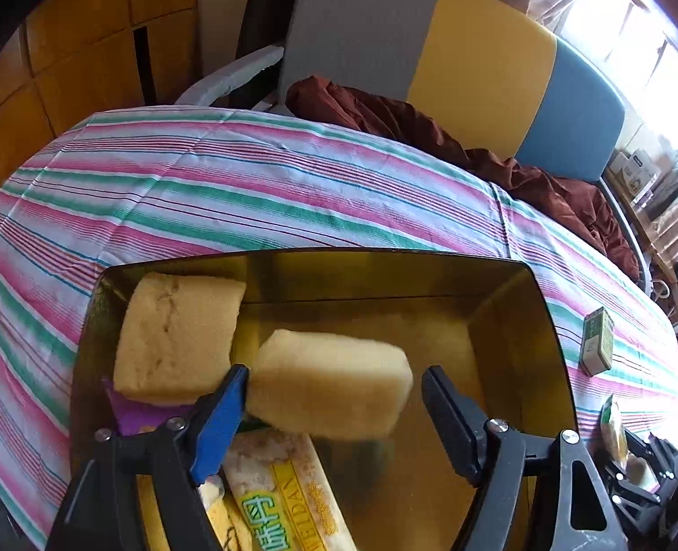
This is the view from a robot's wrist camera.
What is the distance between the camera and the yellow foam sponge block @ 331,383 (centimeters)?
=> Somewhere near 10.2 cm.
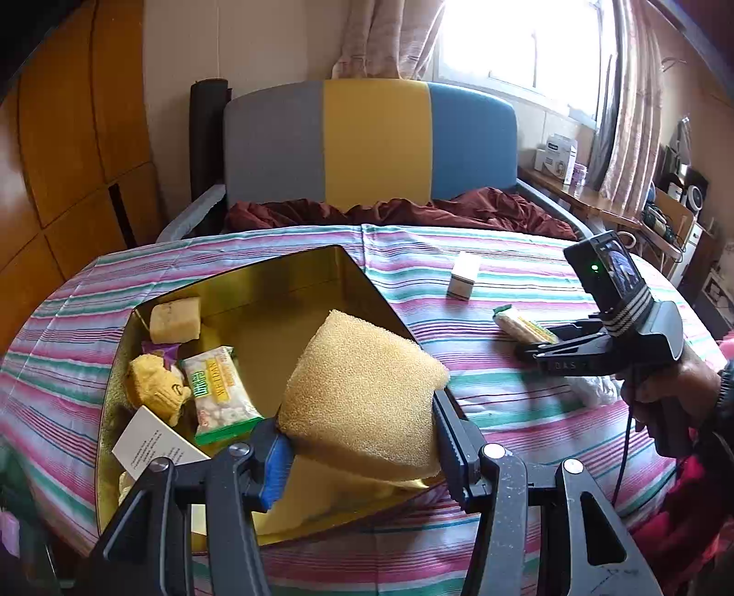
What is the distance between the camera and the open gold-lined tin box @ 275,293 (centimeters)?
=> Somewhere near 33.7 cm.
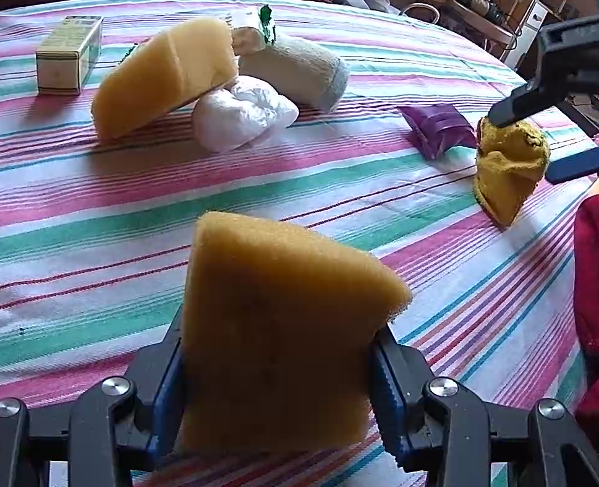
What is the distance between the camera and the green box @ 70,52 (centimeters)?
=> Somewhere near 17.4 cm.
